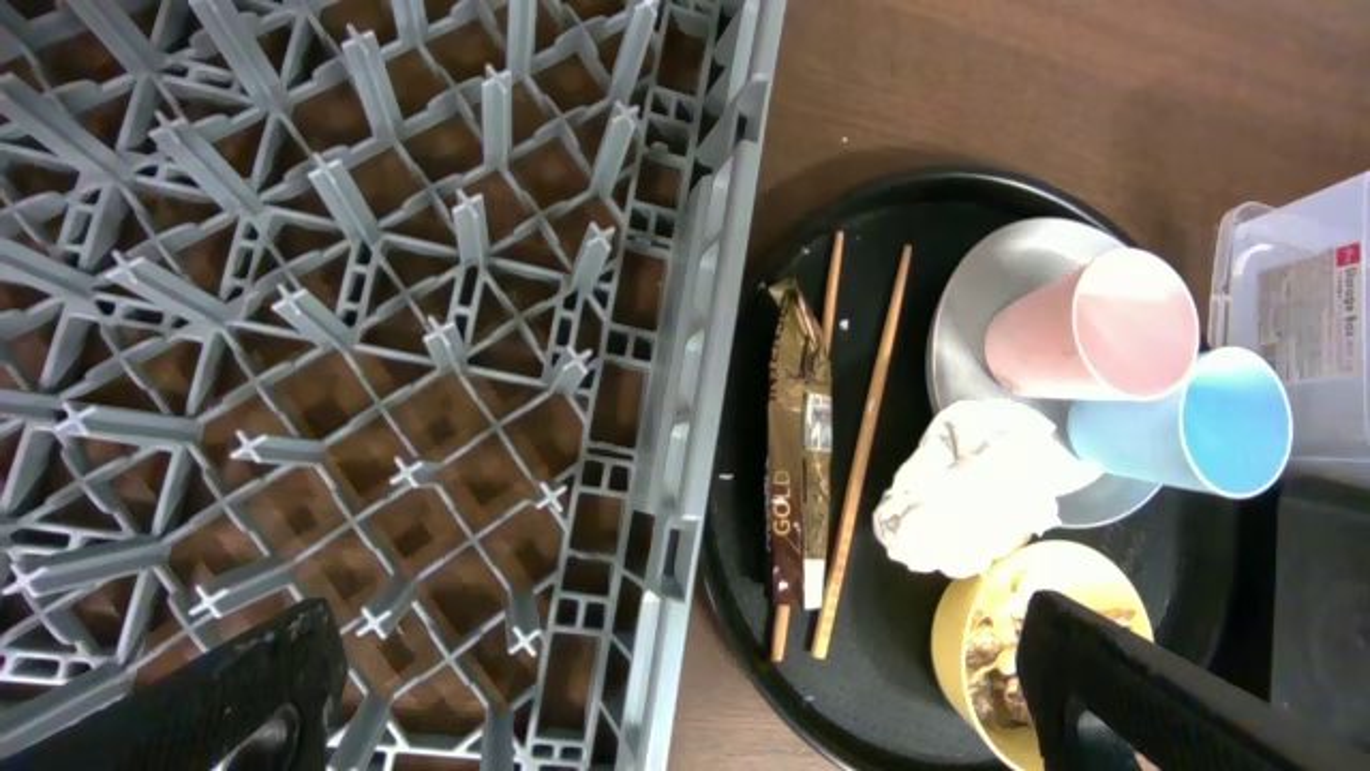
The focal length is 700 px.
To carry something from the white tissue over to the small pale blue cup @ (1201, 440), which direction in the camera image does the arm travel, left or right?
right
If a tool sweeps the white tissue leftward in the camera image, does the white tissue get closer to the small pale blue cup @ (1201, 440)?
no
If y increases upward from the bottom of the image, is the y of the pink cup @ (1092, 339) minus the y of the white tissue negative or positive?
positive
